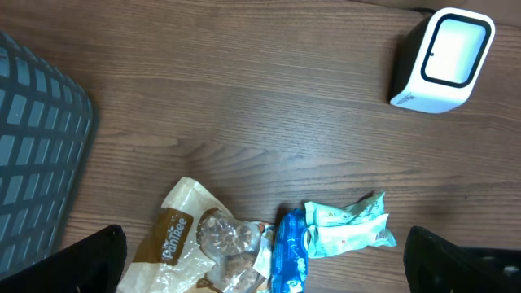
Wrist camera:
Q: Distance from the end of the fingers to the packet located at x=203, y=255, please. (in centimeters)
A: 28.6
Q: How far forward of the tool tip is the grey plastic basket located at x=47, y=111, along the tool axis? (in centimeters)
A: 18.6
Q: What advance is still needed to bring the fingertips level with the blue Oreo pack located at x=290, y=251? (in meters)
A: 0.183
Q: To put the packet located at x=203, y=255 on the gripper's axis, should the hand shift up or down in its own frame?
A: down
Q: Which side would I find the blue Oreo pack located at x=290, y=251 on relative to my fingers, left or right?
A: right
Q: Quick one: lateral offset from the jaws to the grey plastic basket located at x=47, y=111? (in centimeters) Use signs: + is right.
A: -22.0
